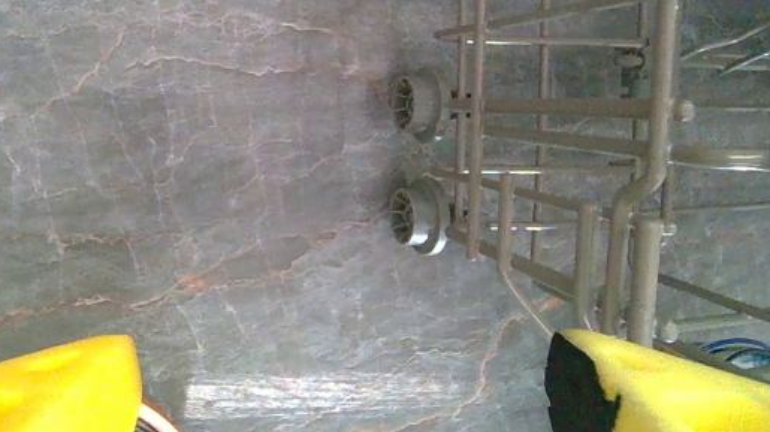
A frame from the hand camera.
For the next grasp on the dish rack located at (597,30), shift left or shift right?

Right

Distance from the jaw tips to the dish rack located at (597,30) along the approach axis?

0.253m

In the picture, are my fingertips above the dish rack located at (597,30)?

No

